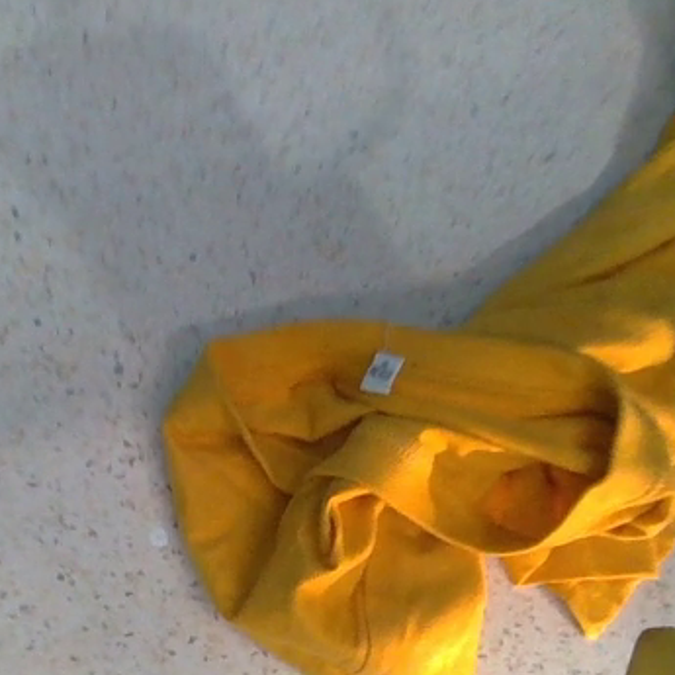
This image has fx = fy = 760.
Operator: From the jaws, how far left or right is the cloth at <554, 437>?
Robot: right by 11.1 centimeters
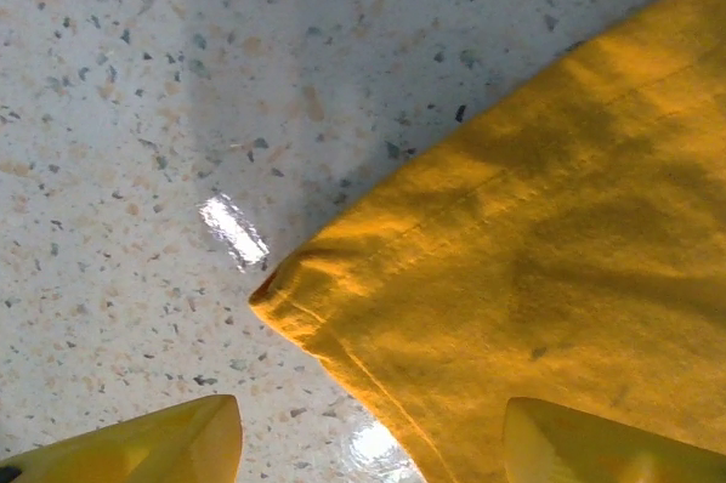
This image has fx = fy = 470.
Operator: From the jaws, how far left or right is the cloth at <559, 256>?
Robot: right by 4.0 centimeters
